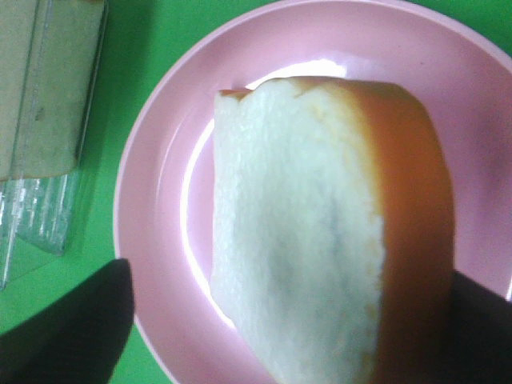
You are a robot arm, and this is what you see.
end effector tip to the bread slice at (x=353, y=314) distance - 0.04 m.
